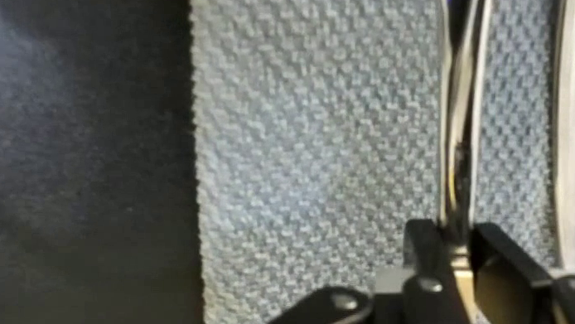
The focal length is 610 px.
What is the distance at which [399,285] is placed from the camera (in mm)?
138

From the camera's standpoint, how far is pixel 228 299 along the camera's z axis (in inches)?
6.76

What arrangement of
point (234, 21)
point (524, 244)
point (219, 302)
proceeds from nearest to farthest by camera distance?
point (234, 21) < point (219, 302) < point (524, 244)

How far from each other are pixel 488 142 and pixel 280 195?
67 mm

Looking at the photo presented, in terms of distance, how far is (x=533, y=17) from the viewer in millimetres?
174

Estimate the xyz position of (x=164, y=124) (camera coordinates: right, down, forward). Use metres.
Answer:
(-0.032, -0.009, 0.165)

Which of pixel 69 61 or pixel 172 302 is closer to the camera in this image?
pixel 69 61

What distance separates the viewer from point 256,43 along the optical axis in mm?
154

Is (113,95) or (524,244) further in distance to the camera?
(524,244)

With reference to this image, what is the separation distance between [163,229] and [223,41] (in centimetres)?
5.5

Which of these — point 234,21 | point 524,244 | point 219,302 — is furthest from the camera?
point 524,244

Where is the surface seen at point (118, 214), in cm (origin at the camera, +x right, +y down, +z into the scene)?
(-4.5, 1.4, 16.8)

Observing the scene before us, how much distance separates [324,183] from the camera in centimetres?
17.0

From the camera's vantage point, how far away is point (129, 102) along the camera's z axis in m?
0.16

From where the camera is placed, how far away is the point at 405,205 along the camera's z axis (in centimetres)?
17.9

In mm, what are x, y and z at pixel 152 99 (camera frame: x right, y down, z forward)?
(-34, -16, 162)

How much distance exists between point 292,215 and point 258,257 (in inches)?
0.59

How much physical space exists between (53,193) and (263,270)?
5.8 cm

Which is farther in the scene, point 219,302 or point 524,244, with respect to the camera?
point 524,244

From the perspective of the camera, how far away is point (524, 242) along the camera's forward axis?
0.642 feet

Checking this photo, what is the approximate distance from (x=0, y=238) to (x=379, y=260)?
0.337 ft

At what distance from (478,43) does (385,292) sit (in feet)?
0.21

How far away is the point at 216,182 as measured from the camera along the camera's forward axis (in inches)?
6.35
